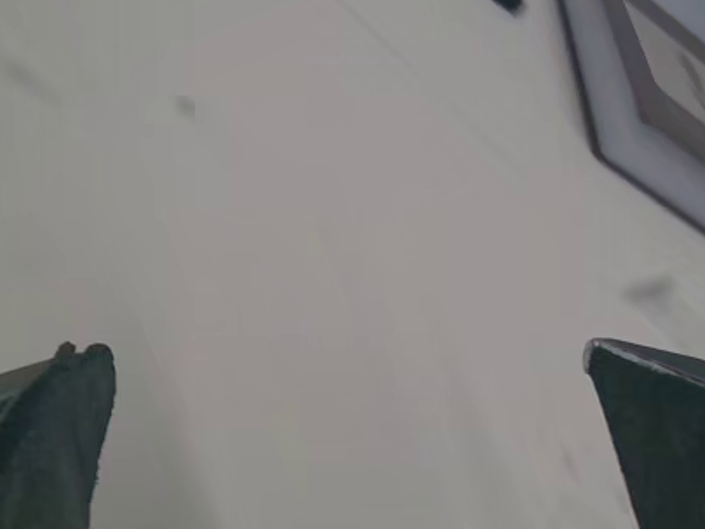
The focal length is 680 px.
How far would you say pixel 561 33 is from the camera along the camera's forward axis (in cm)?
52.1

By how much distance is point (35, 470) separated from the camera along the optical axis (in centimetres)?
6.7

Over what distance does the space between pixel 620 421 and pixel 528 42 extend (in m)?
0.421

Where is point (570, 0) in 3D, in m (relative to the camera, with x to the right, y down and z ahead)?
(0.166, -0.202, 0.538)

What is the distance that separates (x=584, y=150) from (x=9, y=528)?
15.92 inches

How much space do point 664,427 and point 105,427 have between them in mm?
73

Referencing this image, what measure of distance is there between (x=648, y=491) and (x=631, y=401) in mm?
11

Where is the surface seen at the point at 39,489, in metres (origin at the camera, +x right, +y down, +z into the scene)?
(-0.032, 0.023, 0.068)

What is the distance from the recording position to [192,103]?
8.53 inches

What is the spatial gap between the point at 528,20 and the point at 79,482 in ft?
1.602

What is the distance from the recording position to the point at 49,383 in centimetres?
7.4

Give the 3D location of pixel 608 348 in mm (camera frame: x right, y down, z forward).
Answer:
(35, 12, 96)

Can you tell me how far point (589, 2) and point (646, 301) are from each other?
0.274m

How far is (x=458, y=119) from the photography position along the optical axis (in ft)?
1.102

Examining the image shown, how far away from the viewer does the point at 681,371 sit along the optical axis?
7.8cm

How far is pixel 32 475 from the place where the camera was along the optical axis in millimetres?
66

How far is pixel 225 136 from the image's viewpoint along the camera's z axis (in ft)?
0.713

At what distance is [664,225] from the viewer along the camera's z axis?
0.424 meters
